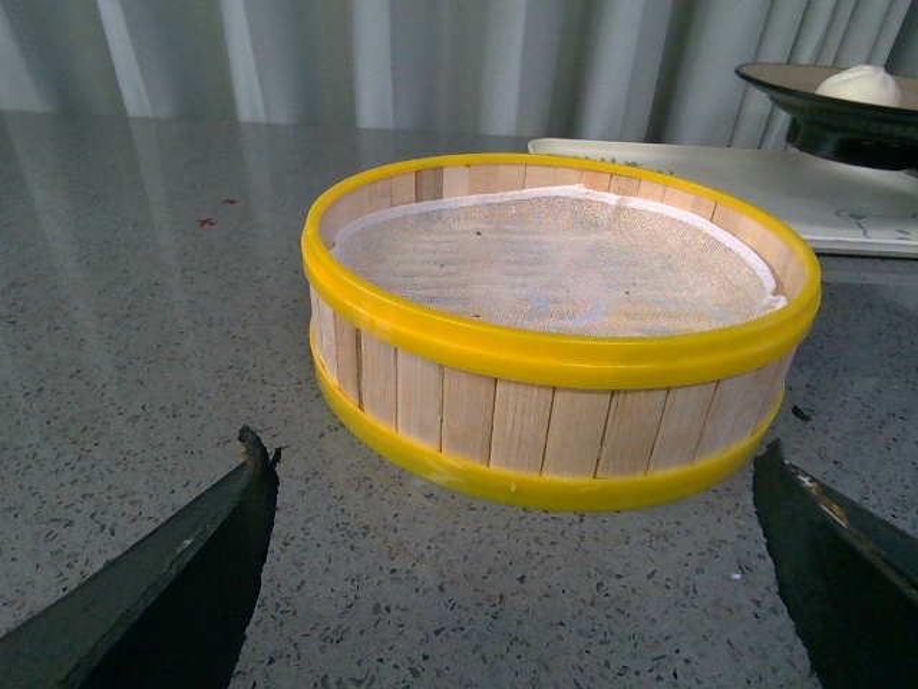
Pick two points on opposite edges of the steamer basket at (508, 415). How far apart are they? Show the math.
Actual span ≈ 17.4 cm
Opposite edges: (311, 302), (789, 362)
Span in the image = √((789 − 311)² + (362 − 302)²) = 482 px
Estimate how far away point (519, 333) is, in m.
0.169
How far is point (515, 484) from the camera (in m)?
0.193
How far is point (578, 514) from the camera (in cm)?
19.7
